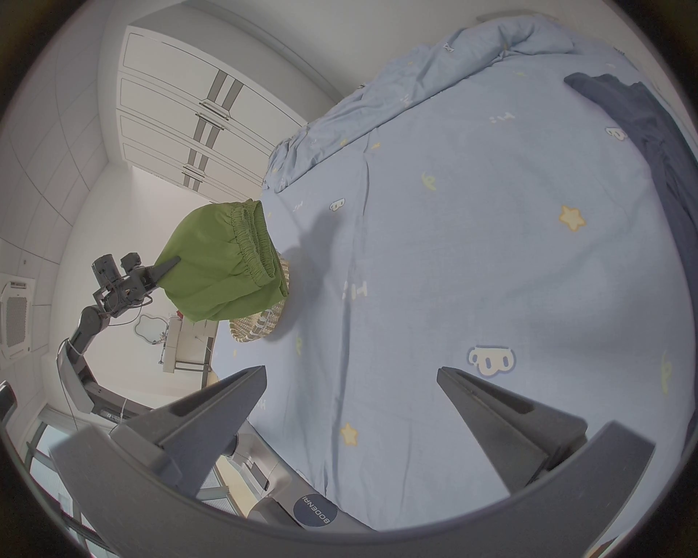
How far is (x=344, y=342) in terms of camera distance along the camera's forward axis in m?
0.311

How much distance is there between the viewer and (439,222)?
0.849 ft

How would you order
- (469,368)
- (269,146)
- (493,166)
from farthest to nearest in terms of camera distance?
(269,146) > (493,166) > (469,368)

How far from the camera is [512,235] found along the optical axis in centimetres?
18.4

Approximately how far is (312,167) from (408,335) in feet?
2.303

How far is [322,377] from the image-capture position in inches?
12.53

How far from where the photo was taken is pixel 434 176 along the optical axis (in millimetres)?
287

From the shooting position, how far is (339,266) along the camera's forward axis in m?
0.378

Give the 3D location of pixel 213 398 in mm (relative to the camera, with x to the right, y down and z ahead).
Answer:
(-50, 44, 54)

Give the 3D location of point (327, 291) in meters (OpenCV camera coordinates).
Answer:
(-0.041, 0.023, 0.379)

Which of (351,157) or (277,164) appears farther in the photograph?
(277,164)

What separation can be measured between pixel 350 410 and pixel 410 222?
1.041 ft

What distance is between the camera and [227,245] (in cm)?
32.6

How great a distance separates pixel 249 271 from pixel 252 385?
30.5cm

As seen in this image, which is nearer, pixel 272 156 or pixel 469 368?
pixel 469 368

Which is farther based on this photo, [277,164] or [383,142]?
[277,164]

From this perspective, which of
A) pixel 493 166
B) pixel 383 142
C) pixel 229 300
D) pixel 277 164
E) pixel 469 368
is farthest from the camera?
pixel 277 164

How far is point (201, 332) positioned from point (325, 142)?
3132 millimetres

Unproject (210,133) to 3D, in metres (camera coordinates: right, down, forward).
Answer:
(-1.020, -1.083, 0.969)

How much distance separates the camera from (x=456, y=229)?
23.8cm

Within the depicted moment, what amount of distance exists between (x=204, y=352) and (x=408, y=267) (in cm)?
343.8

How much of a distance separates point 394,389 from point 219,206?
1.510 feet

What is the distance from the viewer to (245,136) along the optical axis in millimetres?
1035
